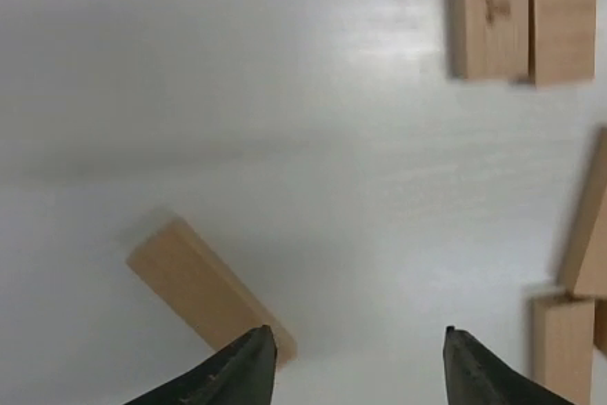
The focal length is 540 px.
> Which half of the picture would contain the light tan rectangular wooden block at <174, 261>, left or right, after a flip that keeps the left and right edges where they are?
left
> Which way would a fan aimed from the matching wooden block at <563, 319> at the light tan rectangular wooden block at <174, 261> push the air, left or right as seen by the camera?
left
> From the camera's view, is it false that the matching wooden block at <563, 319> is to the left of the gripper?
yes
